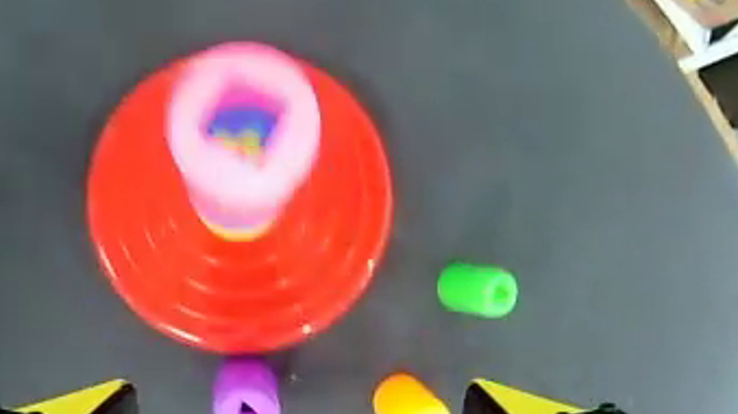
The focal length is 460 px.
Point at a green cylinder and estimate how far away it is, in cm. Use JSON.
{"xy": [469, 290], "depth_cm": 24.3}
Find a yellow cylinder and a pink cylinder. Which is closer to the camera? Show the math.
Yellow cylinder: pixel (412, 410), depth ≈ 22.5 cm
Pink cylinder: pixel (247, 171), depth ≈ 10.0 cm
Depths: 10.0 < 22.5
Closer: pink cylinder
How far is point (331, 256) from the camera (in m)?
0.246
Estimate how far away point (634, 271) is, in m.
0.309
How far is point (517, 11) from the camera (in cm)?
30.1
